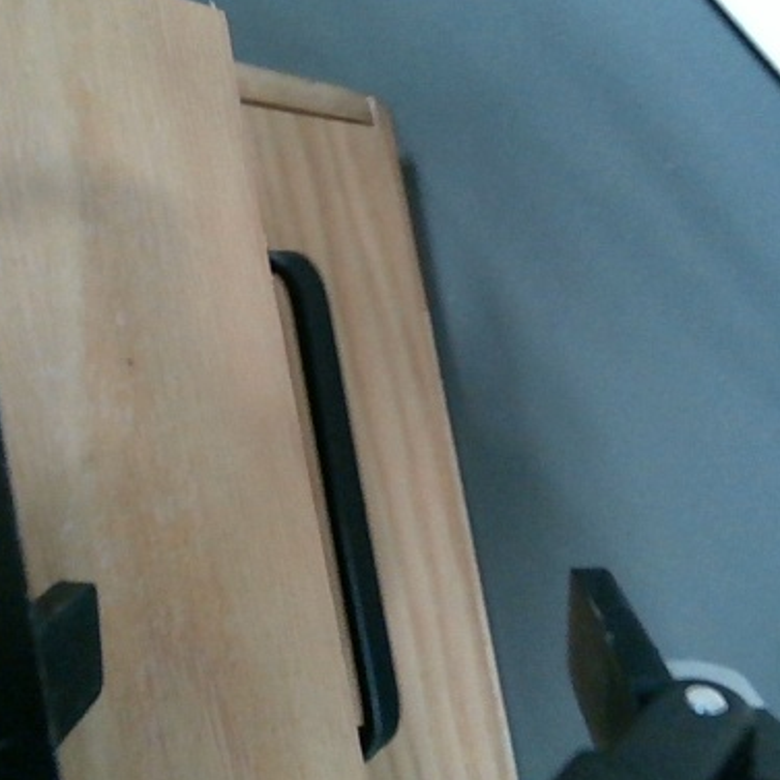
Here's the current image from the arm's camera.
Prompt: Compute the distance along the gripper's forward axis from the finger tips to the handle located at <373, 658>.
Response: 91 millimetres or so.

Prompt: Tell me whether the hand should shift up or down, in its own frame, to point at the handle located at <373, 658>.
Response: You'd move down.

